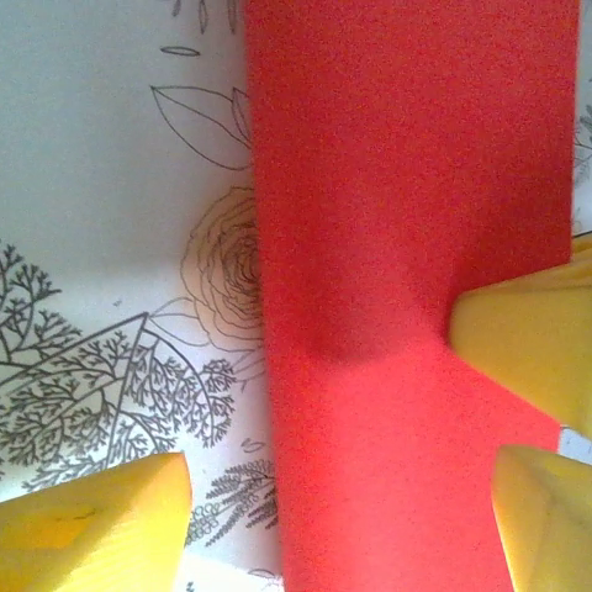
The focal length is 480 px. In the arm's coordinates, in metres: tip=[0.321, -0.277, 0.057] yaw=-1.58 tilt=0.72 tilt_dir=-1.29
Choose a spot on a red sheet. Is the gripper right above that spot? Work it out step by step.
Red sheet: at (415, 120)
Where the gripper would land: (240, 400)
Offset right in the picture ≈ 0.027 m
Offset up in the picture ≈ 0.066 m
Picture right, in the arm's axes = (cos(yaw), sin(yaw)) = (cos(-1.58), sin(-1.58)) = (-0.009, -1.000)
Picture up, in the arm's axes = (-sin(yaw), cos(yaw)) = (1.000, -0.009)
Move = offset right × picture right + offset up × picture up = 0.027 × (-0.009, -1.000) + 0.066 × (1.000, -0.009) = (0.066, -0.028) m
Target = tip + move = (0.321, -0.277) + (0.066, -0.028) = (0.387, -0.305) m
Length of the move = √(0.066² + (-0.028)²) = 0.072 m
Lined up (within 0.02 m)? 0.072 ≥ 0.02, so no
